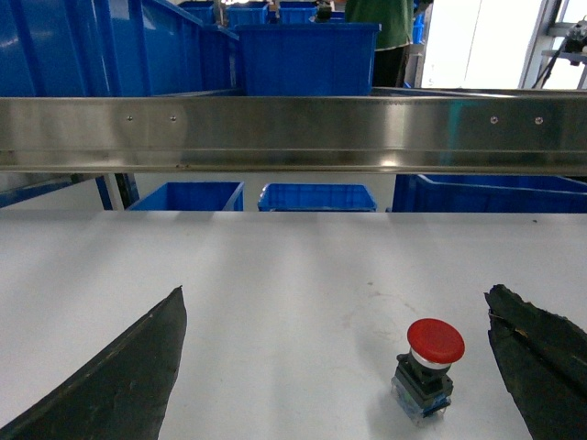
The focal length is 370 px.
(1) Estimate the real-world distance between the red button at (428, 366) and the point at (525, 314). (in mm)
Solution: About 186 millimeters.
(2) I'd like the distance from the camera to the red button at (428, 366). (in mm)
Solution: 252 millimeters.
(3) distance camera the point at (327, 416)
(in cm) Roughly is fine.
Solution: 29 centimeters.
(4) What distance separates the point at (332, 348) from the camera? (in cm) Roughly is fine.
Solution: Somewhere near 35 centimeters.
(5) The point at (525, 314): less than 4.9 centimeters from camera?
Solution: no
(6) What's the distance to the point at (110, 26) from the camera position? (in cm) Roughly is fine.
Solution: Estimated at 47 centimeters.
